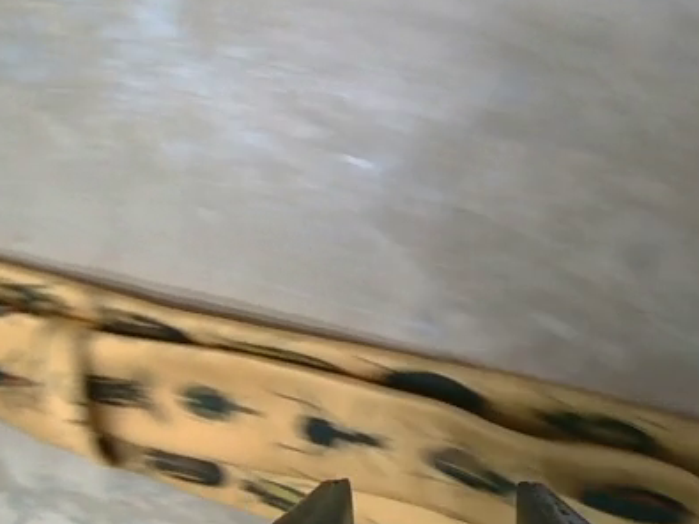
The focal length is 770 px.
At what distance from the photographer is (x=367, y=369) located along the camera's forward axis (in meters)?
0.17

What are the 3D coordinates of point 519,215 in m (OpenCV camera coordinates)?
(0.031, -0.008, 0.136)

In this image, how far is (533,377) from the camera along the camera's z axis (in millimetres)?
153

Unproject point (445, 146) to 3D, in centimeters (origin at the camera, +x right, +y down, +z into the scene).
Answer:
(1.7, -2.0, 13.6)

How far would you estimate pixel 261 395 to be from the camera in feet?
0.60

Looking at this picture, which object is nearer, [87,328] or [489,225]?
[489,225]

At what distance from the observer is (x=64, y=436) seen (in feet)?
0.71

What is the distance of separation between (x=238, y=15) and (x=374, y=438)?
0.09 m

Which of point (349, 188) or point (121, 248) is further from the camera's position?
point (121, 248)

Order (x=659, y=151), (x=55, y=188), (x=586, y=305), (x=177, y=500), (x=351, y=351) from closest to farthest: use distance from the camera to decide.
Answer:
(x=659, y=151), (x=586, y=305), (x=351, y=351), (x=55, y=188), (x=177, y=500)

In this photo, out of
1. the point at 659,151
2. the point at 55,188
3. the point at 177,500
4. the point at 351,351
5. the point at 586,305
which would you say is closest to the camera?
the point at 659,151

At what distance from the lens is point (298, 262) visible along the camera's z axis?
167 millimetres

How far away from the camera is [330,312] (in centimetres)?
17.0

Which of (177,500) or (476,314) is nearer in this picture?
(476,314)

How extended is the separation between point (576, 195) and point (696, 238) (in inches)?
0.84

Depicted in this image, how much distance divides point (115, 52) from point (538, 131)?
86 mm

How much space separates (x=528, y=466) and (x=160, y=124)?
10.4 cm

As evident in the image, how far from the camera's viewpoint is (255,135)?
154 millimetres

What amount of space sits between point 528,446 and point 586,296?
37mm

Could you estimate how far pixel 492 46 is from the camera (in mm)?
123

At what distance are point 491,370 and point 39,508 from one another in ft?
0.66

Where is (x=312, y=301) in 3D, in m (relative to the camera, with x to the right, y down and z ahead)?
(-0.008, 0.009, 0.171)

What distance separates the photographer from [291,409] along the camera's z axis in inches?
7.11
